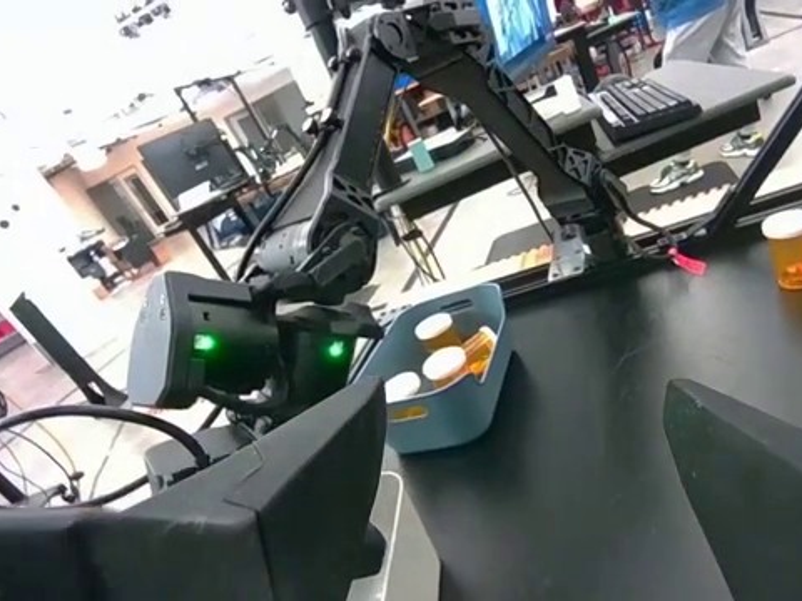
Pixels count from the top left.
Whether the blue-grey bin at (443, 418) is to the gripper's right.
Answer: No
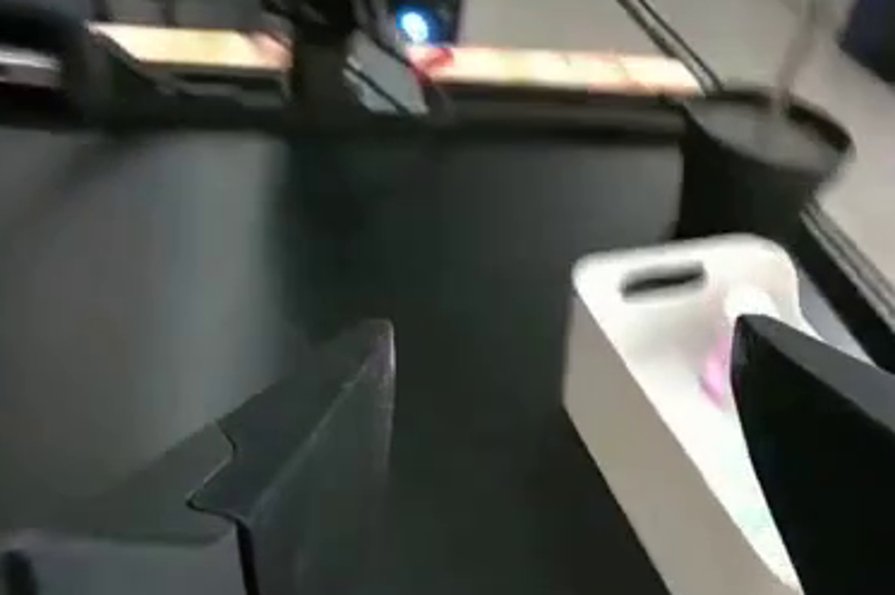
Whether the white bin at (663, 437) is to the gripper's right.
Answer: Yes
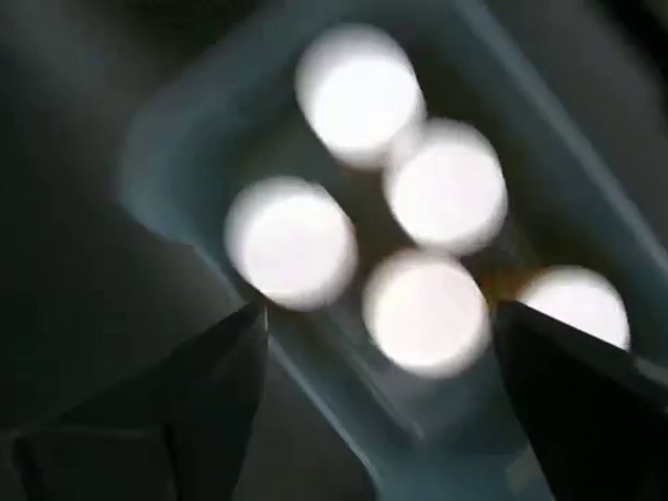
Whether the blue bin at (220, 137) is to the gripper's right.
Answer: No
